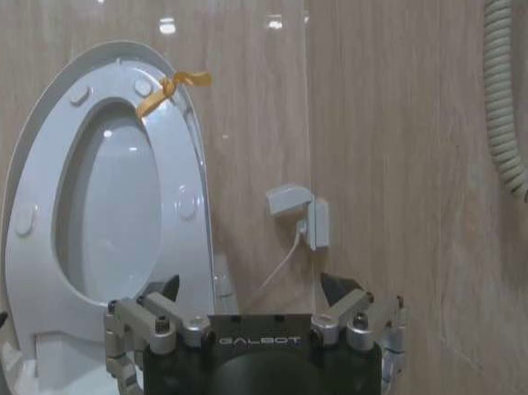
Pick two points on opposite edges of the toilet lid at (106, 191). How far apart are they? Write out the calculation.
Physical size ≈ 37.8 cm
Edges: (6, 201), (206, 183)
Apparent size = √((206 - 6)² + (201 - 183)²) = 201 px
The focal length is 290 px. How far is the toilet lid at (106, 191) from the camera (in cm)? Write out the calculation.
Distance = focal length × physical size / apparent size = 290 × 37.8 / 201 = 54.5 cm
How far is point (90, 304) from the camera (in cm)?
52.4
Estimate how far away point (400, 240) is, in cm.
45.5
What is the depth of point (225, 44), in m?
0.853
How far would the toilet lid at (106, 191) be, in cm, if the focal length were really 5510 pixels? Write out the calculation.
Distance = focal length × physical size / apparent size = 5510 × 37.8 / 201 = 1036.2 cm
